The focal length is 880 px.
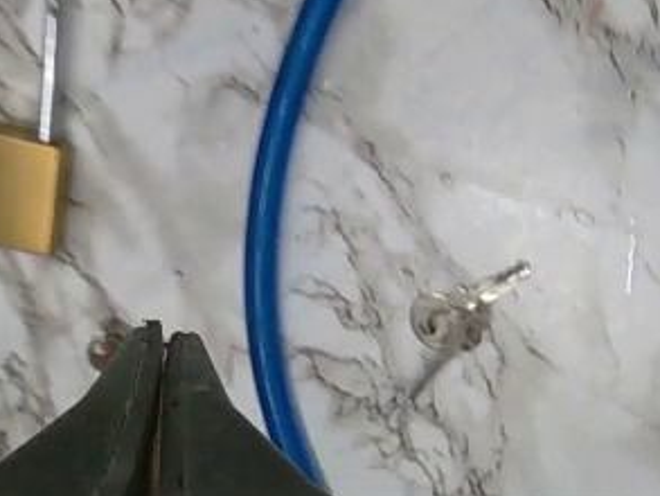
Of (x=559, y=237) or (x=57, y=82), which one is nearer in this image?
(x=559, y=237)

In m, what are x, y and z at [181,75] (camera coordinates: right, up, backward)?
(-0.054, 0.062, -0.313)

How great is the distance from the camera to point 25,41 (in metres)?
0.323

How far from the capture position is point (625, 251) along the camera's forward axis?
0.973ft

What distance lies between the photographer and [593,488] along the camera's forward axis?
32.4cm

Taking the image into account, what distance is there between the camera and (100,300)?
0.350m

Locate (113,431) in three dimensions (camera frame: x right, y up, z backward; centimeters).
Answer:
(-2.4, -2.1, -9.7)

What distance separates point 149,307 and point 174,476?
26.6 cm

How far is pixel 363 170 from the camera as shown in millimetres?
308

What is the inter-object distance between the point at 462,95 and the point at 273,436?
0.144 m

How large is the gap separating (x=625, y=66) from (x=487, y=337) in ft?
0.325

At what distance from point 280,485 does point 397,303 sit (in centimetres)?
23.8

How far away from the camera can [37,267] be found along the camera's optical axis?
35.3cm

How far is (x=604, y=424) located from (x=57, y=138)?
0.224 m

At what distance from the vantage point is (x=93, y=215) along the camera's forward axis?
339 mm

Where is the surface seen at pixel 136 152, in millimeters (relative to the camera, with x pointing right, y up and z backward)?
(-73, 36, -326)

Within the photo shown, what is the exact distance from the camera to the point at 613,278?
30.0 cm

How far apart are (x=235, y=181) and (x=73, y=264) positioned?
3.18 inches

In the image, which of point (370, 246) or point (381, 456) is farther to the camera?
point (381, 456)

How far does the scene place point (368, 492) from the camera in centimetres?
34.7

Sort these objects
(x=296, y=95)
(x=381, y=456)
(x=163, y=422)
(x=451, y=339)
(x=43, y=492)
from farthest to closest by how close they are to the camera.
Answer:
(x=381, y=456)
(x=451, y=339)
(x=296, y=95)
(x=163, y=422)
(x=43, y=492)

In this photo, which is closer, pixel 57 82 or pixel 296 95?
pixel 296 95

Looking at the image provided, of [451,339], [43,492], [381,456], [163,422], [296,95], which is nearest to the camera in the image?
[43,492]
